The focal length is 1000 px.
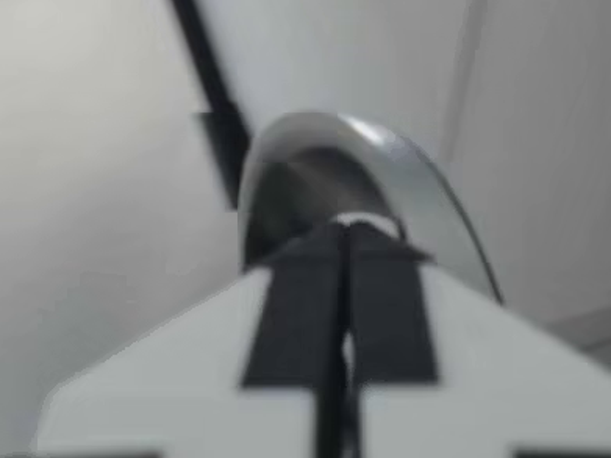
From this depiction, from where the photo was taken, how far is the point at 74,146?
0.893 m

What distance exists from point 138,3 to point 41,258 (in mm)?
244

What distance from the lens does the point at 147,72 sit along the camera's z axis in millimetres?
910

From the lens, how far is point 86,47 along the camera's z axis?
2.935 feet

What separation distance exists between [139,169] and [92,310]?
134 mm

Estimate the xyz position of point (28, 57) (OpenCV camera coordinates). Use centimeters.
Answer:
(-24.2, -15.0, 88.1)

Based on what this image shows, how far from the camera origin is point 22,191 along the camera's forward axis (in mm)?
881

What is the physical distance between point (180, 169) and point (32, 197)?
134mm

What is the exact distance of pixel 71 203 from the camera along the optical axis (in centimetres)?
89.2

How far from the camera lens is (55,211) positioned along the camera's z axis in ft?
2.916

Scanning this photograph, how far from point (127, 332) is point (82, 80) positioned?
0.229 metres

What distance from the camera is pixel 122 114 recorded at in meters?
0.904

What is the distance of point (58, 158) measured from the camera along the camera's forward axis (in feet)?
2.916

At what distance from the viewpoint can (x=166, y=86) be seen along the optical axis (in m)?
0.915

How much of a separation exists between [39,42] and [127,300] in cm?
24.1

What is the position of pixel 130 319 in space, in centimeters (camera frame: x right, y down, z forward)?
(-15.9, 8.3, 90.9)

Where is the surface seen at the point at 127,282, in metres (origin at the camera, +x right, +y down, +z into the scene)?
(-0.161, 0.048, 0.907)
